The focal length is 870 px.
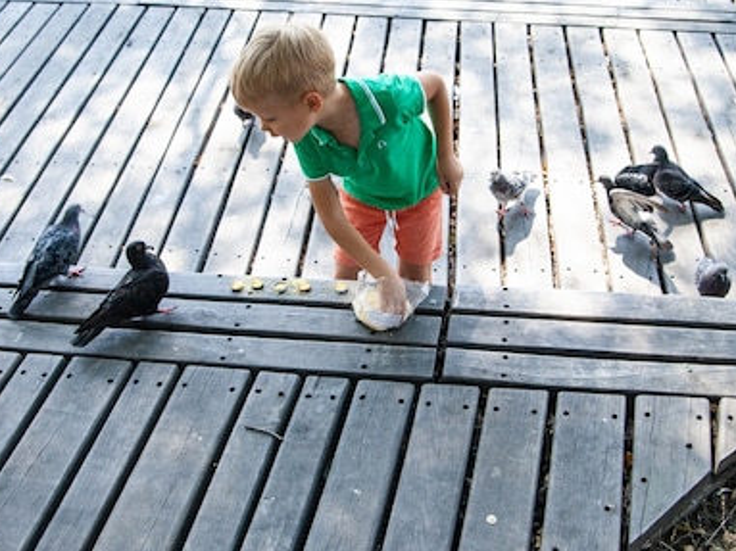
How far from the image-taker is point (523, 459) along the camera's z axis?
9.88ft

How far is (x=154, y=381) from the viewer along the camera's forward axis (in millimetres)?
3402

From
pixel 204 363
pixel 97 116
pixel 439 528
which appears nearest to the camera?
pixel 439 528

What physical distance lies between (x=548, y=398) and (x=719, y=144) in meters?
2.08

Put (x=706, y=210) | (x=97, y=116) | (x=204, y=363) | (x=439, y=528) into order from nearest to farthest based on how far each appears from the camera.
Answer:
(x=439, y=528), (x=204, y=363), (x=706, y=210), (x=97, y=116)

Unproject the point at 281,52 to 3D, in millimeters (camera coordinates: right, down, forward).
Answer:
(-253, -654, 2528)

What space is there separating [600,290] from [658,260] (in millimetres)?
393

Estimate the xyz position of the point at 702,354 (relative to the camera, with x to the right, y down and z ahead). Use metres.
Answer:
(1.28, 0.30, 3.29)

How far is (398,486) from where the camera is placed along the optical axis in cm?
298

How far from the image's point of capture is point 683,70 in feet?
16.6

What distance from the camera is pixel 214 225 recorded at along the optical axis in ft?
13.8

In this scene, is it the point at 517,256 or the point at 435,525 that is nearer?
the point at 435,525

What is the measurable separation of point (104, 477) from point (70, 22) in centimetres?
404

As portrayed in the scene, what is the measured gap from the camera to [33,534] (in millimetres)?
2932

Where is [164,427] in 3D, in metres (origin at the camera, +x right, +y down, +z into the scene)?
(-0.75, 0.56, 3.23)

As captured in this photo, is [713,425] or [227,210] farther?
[227,210]

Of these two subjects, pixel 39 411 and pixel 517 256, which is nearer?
pixel 39 411

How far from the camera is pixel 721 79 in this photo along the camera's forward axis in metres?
4.97

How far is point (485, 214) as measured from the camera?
4171 millimetres

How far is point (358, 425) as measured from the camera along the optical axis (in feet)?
10.4

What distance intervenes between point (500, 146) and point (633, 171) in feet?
2.60

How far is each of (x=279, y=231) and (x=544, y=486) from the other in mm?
1817

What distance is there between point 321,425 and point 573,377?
3.13ft
